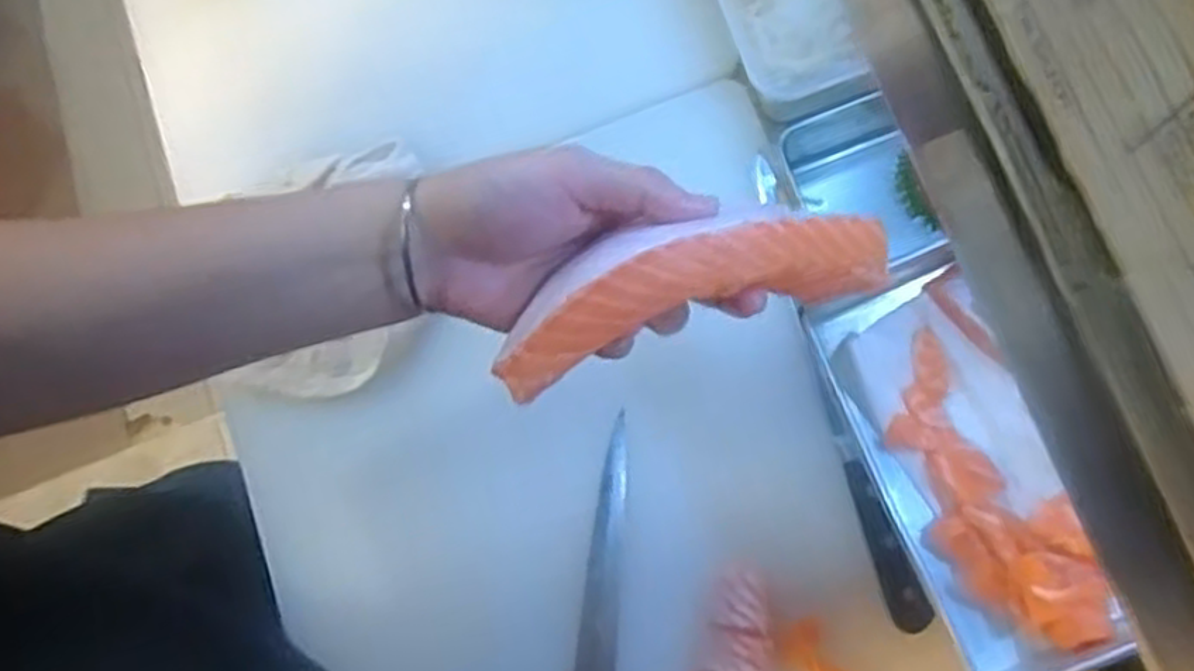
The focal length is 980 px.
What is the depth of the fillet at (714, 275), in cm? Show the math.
Edges: (491, 366), (887, 239)
True size ~ 17.9 cm
Size in the image = sqrt((887 - 491)**2 + (366 - 239)**2) = 416 px
Distance = focal length * true size / size in the image = 980 * 17.9 / 416 = 42.2 cm
